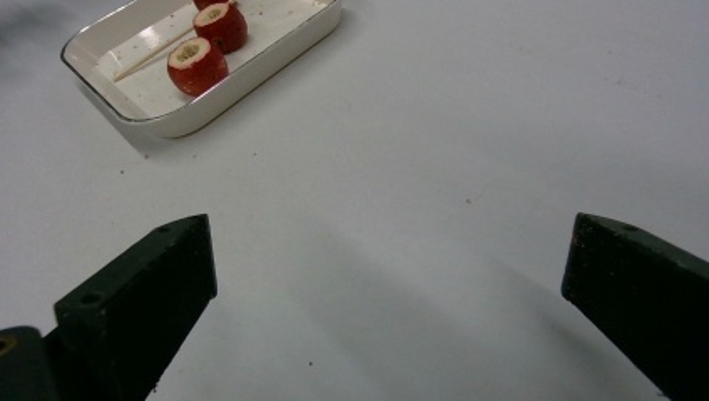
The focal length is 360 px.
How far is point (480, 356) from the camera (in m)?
0.102
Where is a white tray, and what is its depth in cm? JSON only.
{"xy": [149, 107], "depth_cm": 20.3}
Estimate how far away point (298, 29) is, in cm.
19.1
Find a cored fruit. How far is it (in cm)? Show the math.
Pixel: (198, 69)
Opposite edges: (174, 81), (218, 50)
Size in the image = √((218 − 174)² + (81 − 50)²) = 54 px
Actual size ≈ 2.8 cm
Distance = focal length × actual size ÷ size in the image = 360 × 2.8 ÷ 54 = 18.7 cm
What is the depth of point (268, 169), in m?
0.161
